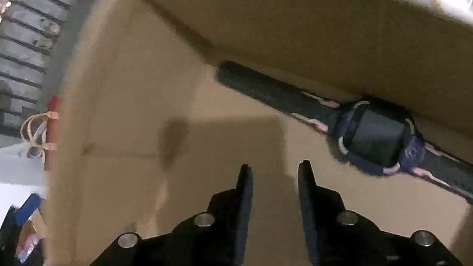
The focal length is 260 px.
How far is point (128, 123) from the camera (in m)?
0.150
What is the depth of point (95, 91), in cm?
12.0
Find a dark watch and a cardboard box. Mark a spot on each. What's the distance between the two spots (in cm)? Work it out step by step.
Dark watch: pixel (374, 133), depth: about 13.3 cm
Cardboard box: pixel (152, 135), depth: about 17.3 cm
Offset across the image: about 14.5 cm
Depth offset = 17.3 - 13.3 = 4.0 cm
Straight-line distance = sqrt(offset across the image^2 + depth offset^2) = sqrt(14.5^2 + 4.0^2) = 15.0 cm
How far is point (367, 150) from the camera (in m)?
0.134
